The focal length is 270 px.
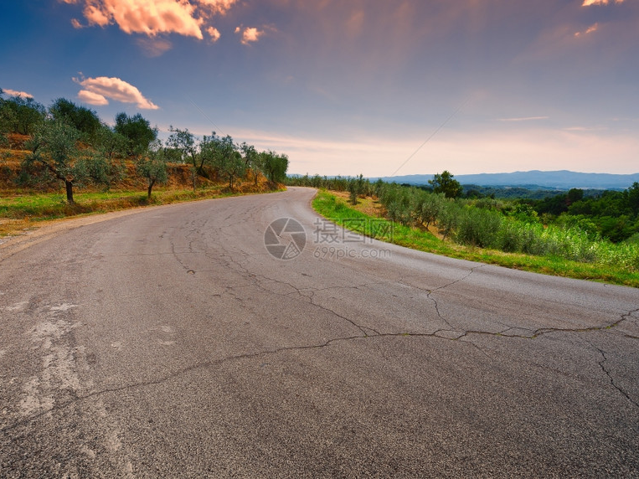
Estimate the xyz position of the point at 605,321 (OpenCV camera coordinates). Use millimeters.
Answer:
(4717, 1348, 4216)

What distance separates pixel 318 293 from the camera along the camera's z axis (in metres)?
5.40

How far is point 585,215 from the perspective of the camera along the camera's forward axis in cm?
5565

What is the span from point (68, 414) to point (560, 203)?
332ft

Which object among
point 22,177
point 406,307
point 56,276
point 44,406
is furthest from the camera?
point 22,177

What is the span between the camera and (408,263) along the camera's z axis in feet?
25.7

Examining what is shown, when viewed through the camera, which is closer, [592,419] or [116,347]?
[592,419]

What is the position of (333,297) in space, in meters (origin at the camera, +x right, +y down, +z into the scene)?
(0.29, 1.14, 5.19)

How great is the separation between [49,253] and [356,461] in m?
9.79

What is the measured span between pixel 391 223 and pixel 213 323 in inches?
554

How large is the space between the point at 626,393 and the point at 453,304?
2400 mm

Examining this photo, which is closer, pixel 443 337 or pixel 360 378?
pixel 360 378

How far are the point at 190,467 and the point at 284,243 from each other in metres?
8.27

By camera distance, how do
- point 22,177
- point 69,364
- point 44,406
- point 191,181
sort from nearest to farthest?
point 44,406, point 69,364, point 22,177, point 191,181

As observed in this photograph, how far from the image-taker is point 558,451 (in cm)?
203

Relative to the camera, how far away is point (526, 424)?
7.45 ft

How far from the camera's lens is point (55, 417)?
2.40 metres

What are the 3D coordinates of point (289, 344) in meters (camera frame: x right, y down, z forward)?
(-0.39, 1.40, 3.57)

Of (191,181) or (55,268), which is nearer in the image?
(55,268)

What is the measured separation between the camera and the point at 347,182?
6603 cm

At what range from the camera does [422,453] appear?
6.65 feet

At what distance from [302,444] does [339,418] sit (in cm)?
41

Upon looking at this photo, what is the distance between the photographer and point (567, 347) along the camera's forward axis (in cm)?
348
